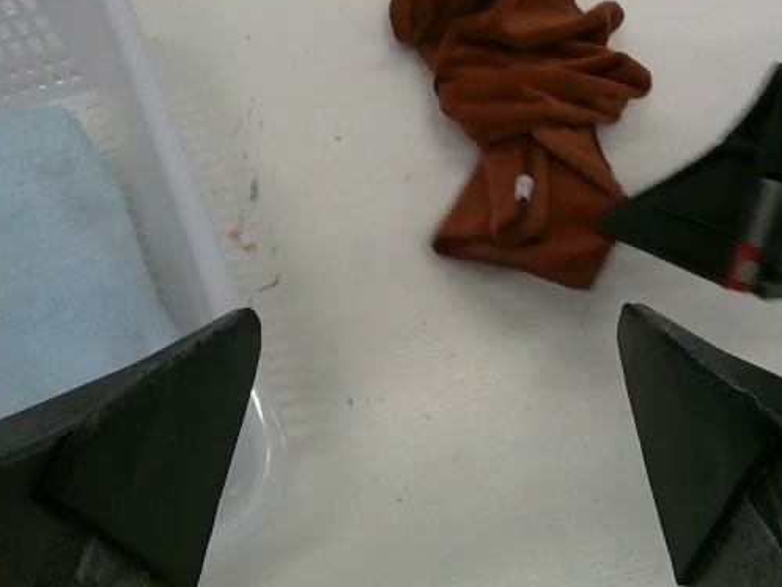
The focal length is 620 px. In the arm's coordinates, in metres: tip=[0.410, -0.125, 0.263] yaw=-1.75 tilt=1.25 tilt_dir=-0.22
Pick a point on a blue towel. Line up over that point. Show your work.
Blue towel: at (60, 307)
Spot straight below the gripper: (401, 415)
Error right in the picture ~ -0.172 m
Error up in the picture ~ 0.040 m
Picture right, in the arm's axes = (cos(yaw), sin(yaw)) = (cos(-1.75), sin(-1.75)) = (-0.178, -0.984)
Picture up, in the arm's axes = (-sin(yaw), cos(yaw)) = (0.984, -0.178)
Move = error right * picture right + error up * picture up = -0.172 * (-0.178, -0.984) + 0.040 * (0.984, -0.178) = (0.070, 0.162) m
Target = tip + move = (0.410, -0.125) + (0.070, 0.162) = (0.480, 0.037) m
Length of the move = sqrt(0.070**2 + 0.162**2) = 0.176 m
Lined up already (within 0.02 m)? 0.176 >= 0.02, so no
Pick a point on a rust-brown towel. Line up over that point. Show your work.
Rust-brown towel: at (524, 66)
Spot straight below the gripper: (401, 415)
Error right in the picture ~ 0.074 m
Error up in the picture ~ 0.233 m
Picture right, in the arm's axes = (cos(yaw), sin(yaw)) = (cos(-1.75), sin(-1.75)) = (-0.178, -0.984)
Picture up, in the arm's axes = (-sin(yaw), cos(yaw)) = (0.984, -0.178)
Move = error right * picture right + error up * picture up = 0.074 * (-0.178, -0.984) + 0.233 * (0.984, -0.178) = (0.216, -0.114) m
Target = tip + move = (0.410, -0.125) + (0.216, -0.114) = (0.626, -0.239) m
Length of the move = sqrt(0.216**2 + (-0.114)**2) = 0.244 m
Lined up already (within 0.02 m)? 0.244 >= 0.02, so no
